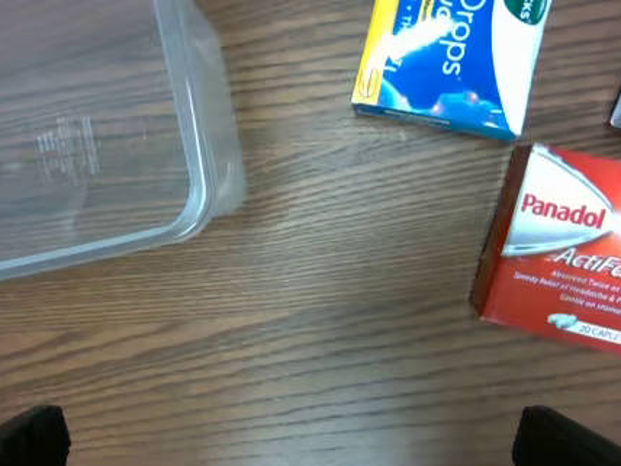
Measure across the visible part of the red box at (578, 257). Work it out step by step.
Actual span ≈ 8.4 cm
Edge pixels: (556, 338), (606, 160)
Span in the image = √((606 - 556)² + (338 - 160)²) = 185 px
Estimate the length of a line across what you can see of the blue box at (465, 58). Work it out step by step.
Actual span ≈ 7.6 cm
Edge pixels: (367, 41), (533, 71)
Span in the image = √((533 - 367)² + (71 - 41)²) = 169 px
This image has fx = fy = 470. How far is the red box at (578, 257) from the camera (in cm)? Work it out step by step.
Depth = focal length × actual span / span in the image = 470 × 8.4 / 185 = 21.3 cm
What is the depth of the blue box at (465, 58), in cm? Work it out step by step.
Depth = focal length × actual span / span in the image = 470 × 7.6 / 169 = 21.1 cm
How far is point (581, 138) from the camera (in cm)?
23.7
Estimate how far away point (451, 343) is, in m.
0.262
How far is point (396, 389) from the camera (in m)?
0.271
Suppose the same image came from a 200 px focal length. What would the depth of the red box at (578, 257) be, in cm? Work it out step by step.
Depth = focal length × actual span / span in the image = 200 × 8.4 / 185 = 9.1 cm
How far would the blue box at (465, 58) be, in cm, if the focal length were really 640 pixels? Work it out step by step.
Depth = focal length × actual span / span in the image = 640 × 7.6 / 169 = 28.8 cm
